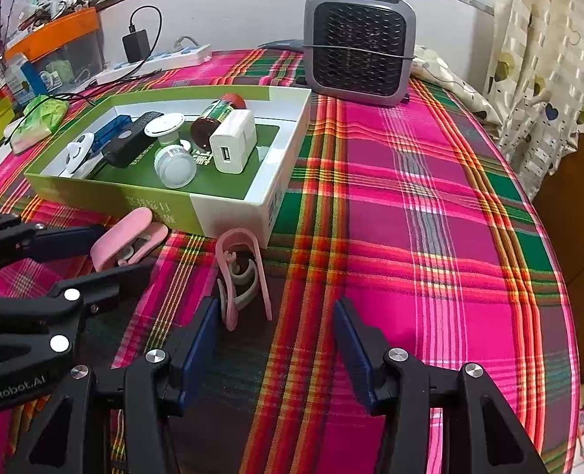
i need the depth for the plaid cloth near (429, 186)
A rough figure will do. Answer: Approximately 19 centimeters.
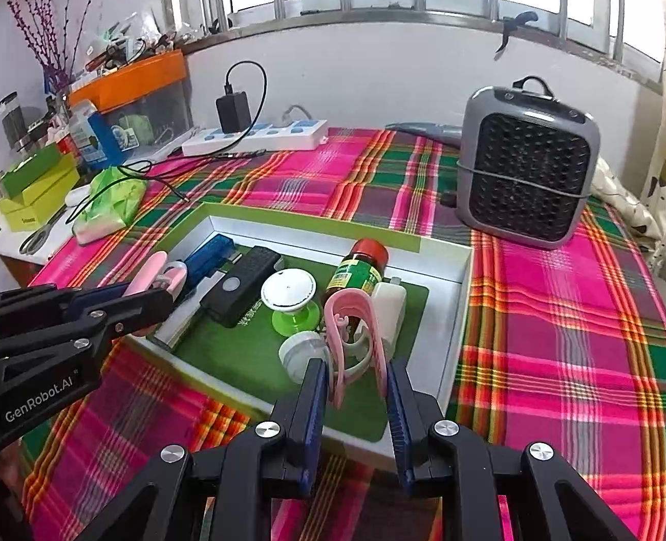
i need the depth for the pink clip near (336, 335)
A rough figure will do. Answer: Approximately 12 centimeters.
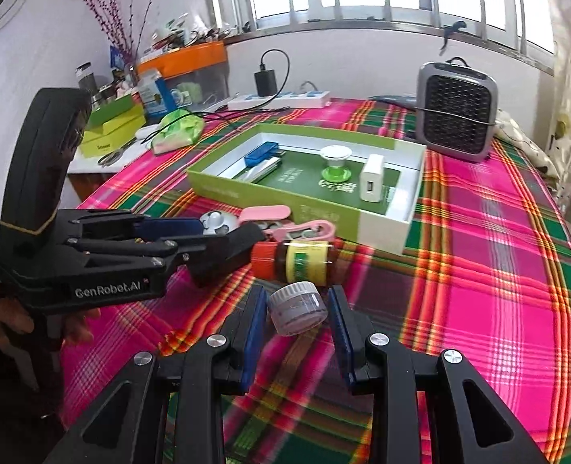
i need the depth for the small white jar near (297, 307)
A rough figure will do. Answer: Approximately 11 centimeters.
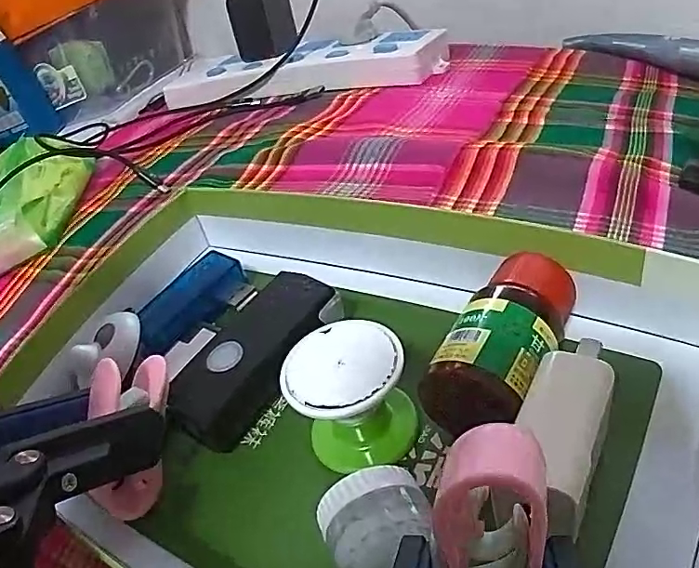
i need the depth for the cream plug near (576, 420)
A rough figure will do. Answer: Approximately 12 centimeters.
